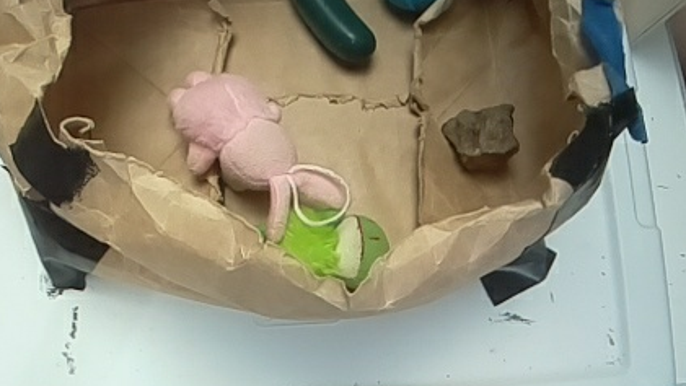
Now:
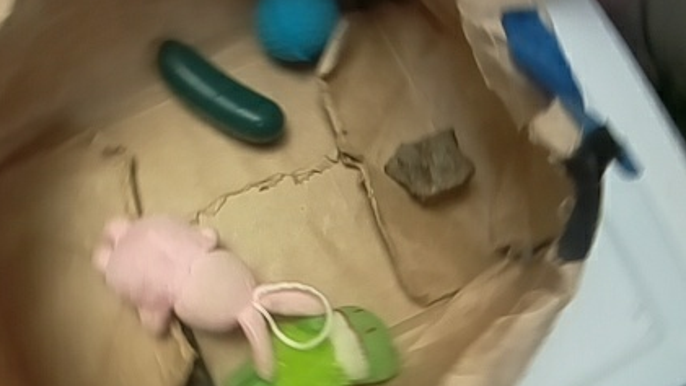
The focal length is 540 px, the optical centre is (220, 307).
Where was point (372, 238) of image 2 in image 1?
[408, 178]
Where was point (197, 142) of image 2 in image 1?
[294, 43]
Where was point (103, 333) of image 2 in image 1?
[149, 164]
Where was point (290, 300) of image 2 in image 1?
[319, 185]
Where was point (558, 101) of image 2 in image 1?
[602, 65]
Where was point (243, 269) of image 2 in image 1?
[290, 145]
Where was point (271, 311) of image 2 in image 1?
[298, 189]
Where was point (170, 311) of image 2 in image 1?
[215, 156]
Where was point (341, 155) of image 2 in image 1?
[410, 99]
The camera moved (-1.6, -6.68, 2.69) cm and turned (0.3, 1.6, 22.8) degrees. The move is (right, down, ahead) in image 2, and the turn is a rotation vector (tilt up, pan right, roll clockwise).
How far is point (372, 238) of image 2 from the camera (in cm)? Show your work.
Same point in image 1: (408, 178)
Lens distortion: small
Corrected for the turn = (408, 178) rotated by (-0.3, -1.6, -22.8) degrees = (328, 123)
Disparity in y = 123 − 238 = -115 px
Pixels from centre = 123 − 307 = -184 px
Depth = (focal length × move down − pixels from centre × move ahead) ÷ disparity = (540 × (-6.68) − (-184) × 2.69) ÷ (-115) = (-3607.2 − (-494.96)) ÷ (-115) = -3112.24 ÷ (-115) = 27.1 cm
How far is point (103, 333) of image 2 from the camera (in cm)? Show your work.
Same point in image 1: (149, 164)
Lens distortion: small
Corrected for the turn = (149, 164) rotated by (-0.3, -1.6, -22.8) degrees = (84, 208)
Disparity in y = 208 − 333 = -125 px
Pixels from centre = 208 − 307 = -99 px
Depth = (focal length × move down − pixels from centre × move ahead) ÷ disparity = (540 × (-6.68) − (-99) × 2.69) ÷ (-125) = (-3607.2 − (-266.31)) ÷ (-125) = -3340.89 ÷ (-125) = 26.7 cm
